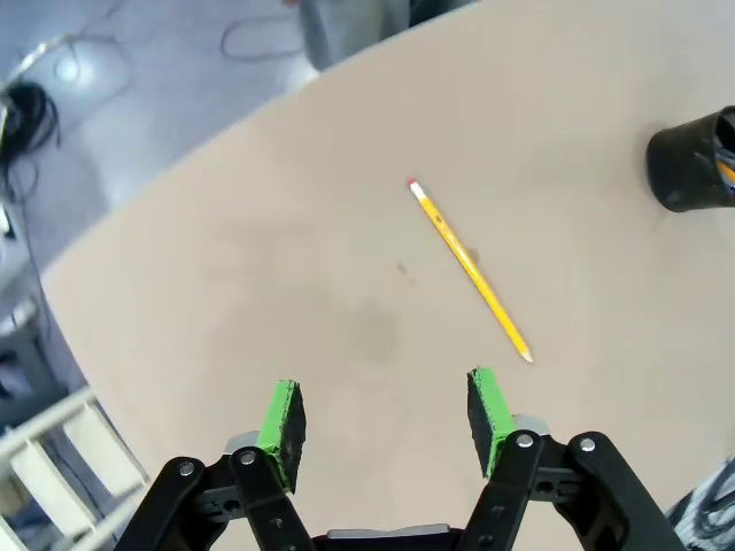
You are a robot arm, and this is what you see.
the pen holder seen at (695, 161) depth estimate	24.1 centimeters
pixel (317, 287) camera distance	32.7 centimeters
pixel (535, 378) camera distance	33.2 centimeters
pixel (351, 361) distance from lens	33.3 centimeters
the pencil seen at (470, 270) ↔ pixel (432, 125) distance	11.9 centimeters
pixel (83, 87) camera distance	118.2 centimeters
